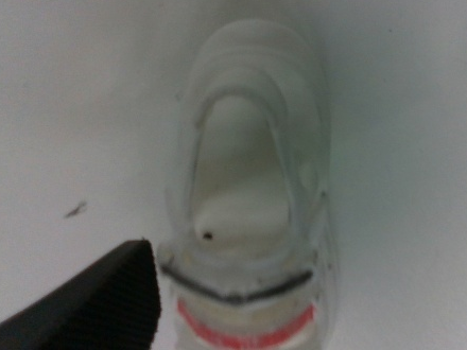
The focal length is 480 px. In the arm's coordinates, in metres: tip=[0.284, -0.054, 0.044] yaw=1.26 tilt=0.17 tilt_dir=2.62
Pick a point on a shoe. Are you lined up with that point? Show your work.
Shoe: at (247, 259)
Where the gripper would land: (325, 229)
Error right in the image ≈ -0.024 m
Error up in the image ≈ 0.002 m
Image right, in the arm's axes = (cos(yaw), sin(yaw)) = (cos(1.26), sin(1.26)) = (0.306, 0.952)
Image up, in the arm's axes = (-sin(yaw), cos(yaw)) = (-0.952, 0.306)
Move = error right × image right + error up × image up = -0.024 × (0.306, 0.952) + 0.002 × (-0.952, 0.306) = (-0.009, -0.022) m
New position = tip + move = (0.284, -0.054) + (-0.009, -0.022) = (0.275, -0.076) m
Distance to move = √((-0.009)² + (-0.022)²) = 0.024 m
Lined up (within 0.02 m)? 0.024 ≥ 0.02, so no
